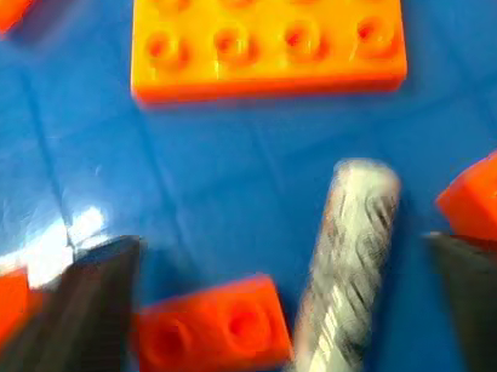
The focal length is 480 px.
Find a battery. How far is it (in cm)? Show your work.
Location: (346, 286)
Edge pixels: (308, 276), (377, 291)
Size in pixels = √((377 − 308)² + (291 − 276)²) = 71 px
Real size ≈ 1.4 cm
Distance = focal length × real size / size in pixels = 480 × 1.4 / 71 = 9.5 cm
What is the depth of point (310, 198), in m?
0.110
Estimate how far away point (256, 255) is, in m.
0.109
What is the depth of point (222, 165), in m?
0.114
